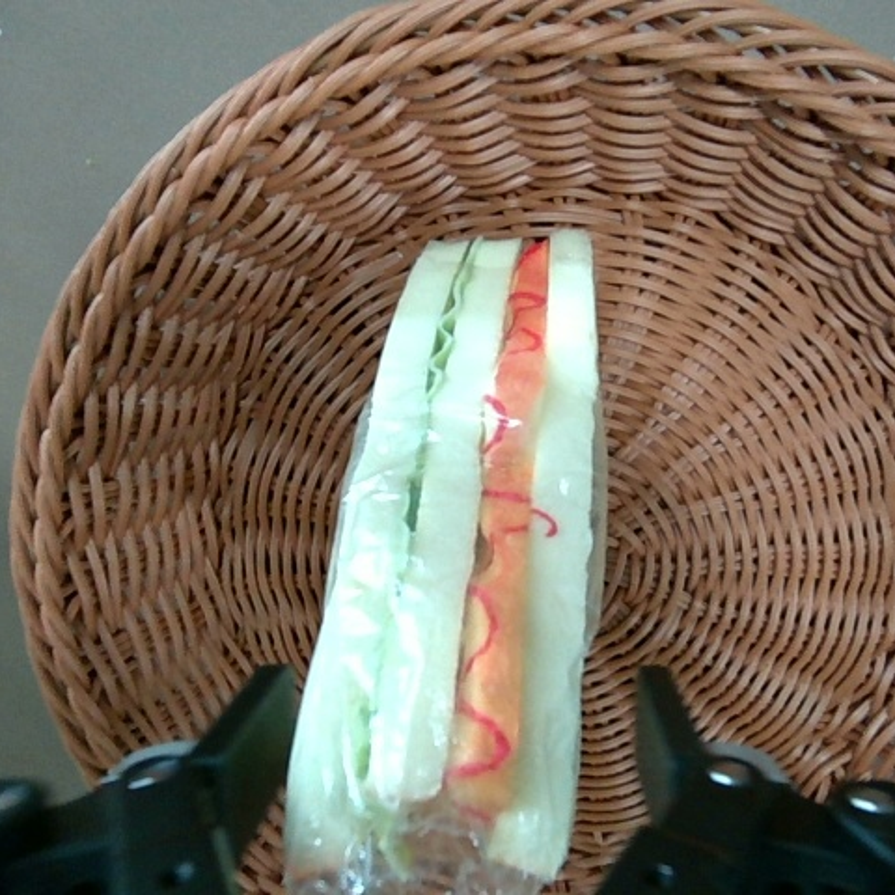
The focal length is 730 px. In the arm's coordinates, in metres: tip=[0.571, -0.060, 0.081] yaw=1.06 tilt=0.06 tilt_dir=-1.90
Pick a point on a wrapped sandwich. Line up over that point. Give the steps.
Wrapped sandwich: at (474, 618)
Going straight down, the gripper lands at: (469, 688)
Gap right in the picture ≈ 0.004 m
Gap up in the picture ≈ 0.029 m
Picture right, in the arm's axes = (cos(yaw), sin(yaw)) = (cos(1.06), sin(1.06)) = (0.489, 0.872)
Picture up, in the arm's axes = (-sin(yaw), cos(yaw)) = (-0.872, 0.489)
Move = gap right × picture right + gap up × picture up = 0.004 × (0.489, 0.872) + 0.029 × (-0.872, 0.489) = (-0.023, 0.018) m
Target = tip + move = (0.571, -0.060) + (-0.023, 0.018) = (0.548, -0.042) m
Distance to move = √((-0.023)² + 0.018²) = 0.029 m
Lined up before moving (within 0.02 m)? 0.029 ≥ 0.02, so no
